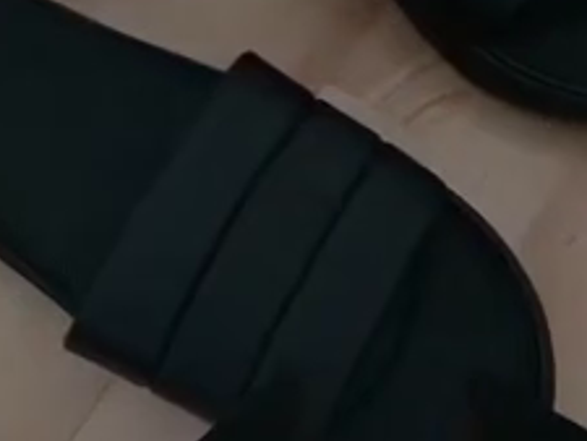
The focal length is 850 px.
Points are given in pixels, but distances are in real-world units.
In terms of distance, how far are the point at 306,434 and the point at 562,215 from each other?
13.5 cm

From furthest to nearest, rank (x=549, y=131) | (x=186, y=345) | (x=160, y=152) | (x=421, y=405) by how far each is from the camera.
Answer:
1. (x=549, y=131)
2. (x=160, y=152)
3. (x=421, y=405)
4. (x=186, y=345)

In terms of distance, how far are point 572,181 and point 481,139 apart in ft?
0.12

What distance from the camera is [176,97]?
0.29 metres

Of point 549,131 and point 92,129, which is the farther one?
point 549,131

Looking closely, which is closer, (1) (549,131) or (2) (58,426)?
(2) (58,426)

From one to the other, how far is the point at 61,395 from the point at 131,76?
0.11 meters

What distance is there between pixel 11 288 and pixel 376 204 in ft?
0.46

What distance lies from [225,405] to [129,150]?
3.84 inches

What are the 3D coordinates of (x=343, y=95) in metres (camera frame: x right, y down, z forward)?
(0.019, -0.048, 0.329)

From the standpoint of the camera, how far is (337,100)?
0.33m

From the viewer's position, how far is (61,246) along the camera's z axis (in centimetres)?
27.9

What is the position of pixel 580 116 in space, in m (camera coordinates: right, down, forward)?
(0.105, -0.038, 0.309)

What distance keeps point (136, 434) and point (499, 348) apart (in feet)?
0.42

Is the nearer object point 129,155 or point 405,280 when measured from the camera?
point 405,280

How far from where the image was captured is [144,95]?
0.970ft

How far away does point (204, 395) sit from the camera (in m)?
0.24

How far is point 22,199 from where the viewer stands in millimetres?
284

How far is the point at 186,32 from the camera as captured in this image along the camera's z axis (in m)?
0.34

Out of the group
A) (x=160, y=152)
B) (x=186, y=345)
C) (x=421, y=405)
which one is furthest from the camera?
(x=160, y=152)

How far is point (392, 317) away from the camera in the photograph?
263 millimetres

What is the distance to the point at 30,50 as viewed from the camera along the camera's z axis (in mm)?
301

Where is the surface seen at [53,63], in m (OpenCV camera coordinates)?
(-0.084, -0.054, 0.300)
